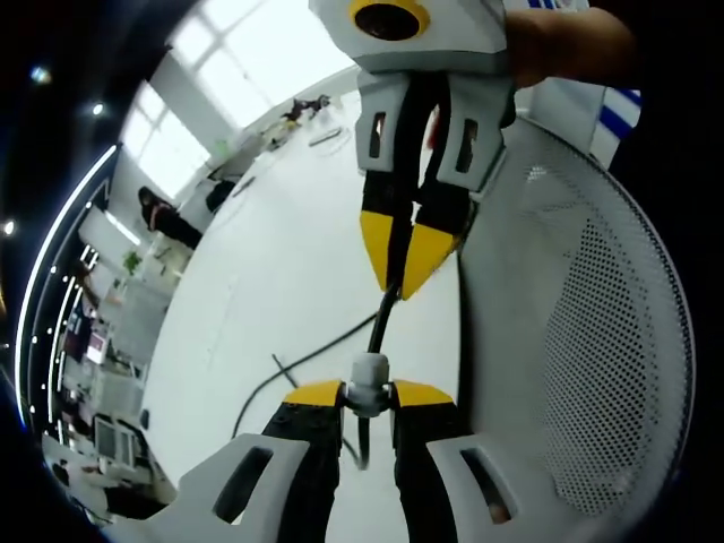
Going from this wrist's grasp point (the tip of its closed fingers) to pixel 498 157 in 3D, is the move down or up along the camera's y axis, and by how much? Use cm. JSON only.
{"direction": "up", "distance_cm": 10.9}

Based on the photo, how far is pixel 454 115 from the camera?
0.283 feet

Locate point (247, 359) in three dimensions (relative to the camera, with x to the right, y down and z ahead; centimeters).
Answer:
(-24.9, 17.7, 43.6)

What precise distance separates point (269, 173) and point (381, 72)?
110.1 cm

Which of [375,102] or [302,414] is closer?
[302,414]

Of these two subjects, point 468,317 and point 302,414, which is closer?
point 302,414

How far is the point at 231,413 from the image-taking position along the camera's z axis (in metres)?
0.377

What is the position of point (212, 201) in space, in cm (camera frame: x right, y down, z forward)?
(-97.3, -46.0, 124.0)

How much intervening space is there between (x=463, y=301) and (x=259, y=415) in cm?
40.1

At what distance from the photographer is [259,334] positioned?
457 mm

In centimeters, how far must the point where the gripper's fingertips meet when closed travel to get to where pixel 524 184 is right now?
20.3

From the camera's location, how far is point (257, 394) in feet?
1.242

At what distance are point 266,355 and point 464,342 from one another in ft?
1.161

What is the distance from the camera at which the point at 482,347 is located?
265 millimetres

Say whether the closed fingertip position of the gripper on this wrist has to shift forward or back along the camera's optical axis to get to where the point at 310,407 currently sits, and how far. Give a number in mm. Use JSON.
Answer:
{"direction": "back", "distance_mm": 39}

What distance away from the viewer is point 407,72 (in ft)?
0.289

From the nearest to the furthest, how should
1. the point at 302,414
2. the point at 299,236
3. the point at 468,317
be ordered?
1. the point at 302,414
2. the point at 468,317
3. the point at 299,236

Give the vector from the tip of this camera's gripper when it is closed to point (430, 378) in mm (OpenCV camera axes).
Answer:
(78, 74, 164)

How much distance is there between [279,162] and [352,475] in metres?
1.224

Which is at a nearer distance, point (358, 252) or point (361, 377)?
point (361, 377)

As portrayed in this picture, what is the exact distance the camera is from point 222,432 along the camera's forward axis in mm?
360

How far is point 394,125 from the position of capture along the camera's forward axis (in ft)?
0.343

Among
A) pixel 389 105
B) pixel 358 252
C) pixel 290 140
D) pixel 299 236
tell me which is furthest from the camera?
pixel 290 140

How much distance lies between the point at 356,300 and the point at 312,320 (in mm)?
90

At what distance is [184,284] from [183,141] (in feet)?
8.390

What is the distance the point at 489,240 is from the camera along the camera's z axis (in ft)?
0.833

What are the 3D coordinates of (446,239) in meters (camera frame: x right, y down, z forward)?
(0.038, -0.017, 0.108)
